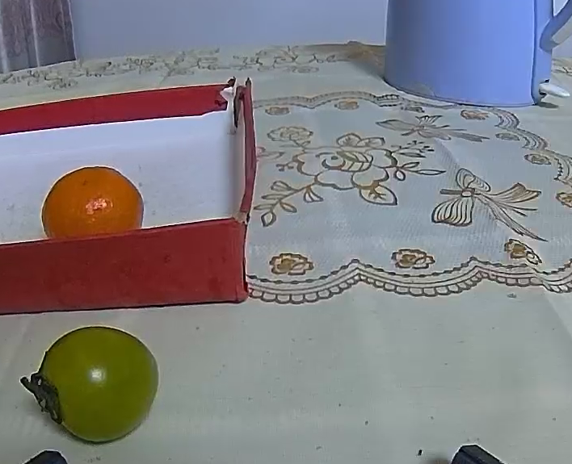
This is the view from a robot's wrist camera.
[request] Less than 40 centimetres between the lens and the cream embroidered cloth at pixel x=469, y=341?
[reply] yes
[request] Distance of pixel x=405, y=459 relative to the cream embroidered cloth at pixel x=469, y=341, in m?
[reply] roughly 0.06 metres
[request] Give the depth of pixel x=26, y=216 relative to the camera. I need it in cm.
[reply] roughly 30 centimetres
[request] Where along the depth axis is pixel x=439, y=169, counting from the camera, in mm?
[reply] roughly 337 millimetres
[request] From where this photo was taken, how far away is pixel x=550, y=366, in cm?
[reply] roughly 19 centimetres
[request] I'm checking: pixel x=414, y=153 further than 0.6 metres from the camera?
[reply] no
